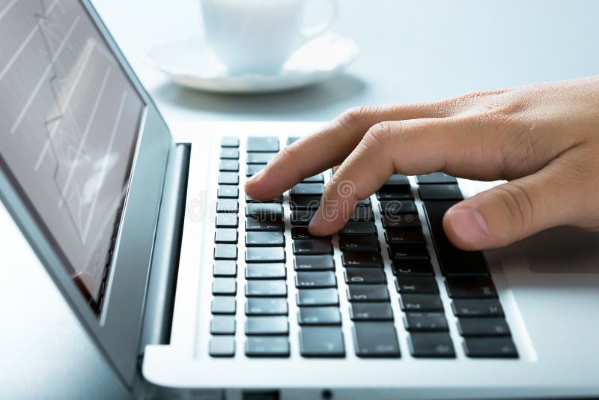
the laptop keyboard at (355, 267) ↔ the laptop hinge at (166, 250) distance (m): 0.08
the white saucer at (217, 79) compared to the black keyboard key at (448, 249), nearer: black keyboard key
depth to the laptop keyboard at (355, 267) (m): 0.37
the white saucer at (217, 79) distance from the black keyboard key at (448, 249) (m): 0.20
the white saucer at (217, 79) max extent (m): 0.12
